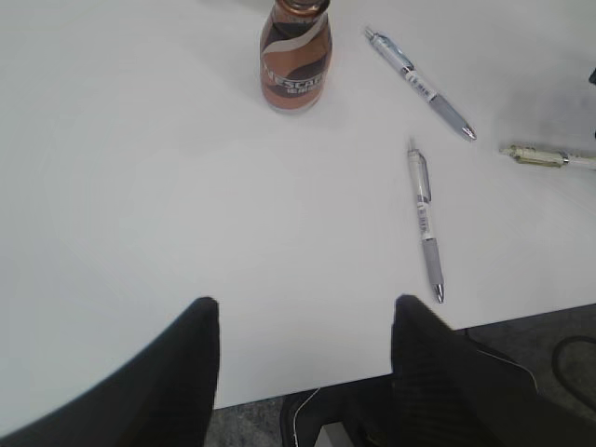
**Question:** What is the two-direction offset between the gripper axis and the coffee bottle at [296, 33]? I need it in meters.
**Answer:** Go 0.005 m to the left and 0.072 m up.

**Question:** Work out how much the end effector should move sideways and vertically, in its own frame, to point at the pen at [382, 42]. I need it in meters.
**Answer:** The alignment correction needed for the pen at [382, 42] in the gripper's frame is 0.076 m to the right and 0.063 m up.

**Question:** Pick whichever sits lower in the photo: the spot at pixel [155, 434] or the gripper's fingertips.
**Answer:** The spot at pixel [155, 434] is lower in the photo.

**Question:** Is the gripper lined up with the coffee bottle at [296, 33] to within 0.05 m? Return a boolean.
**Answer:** false

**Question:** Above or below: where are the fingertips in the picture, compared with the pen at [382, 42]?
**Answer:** The fingertips appear below the pen at [382, 42] in the picture.

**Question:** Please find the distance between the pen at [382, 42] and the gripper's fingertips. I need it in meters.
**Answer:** My estimate: 0.384 m.

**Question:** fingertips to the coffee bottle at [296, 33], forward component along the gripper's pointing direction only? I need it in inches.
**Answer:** About 9.3 in.

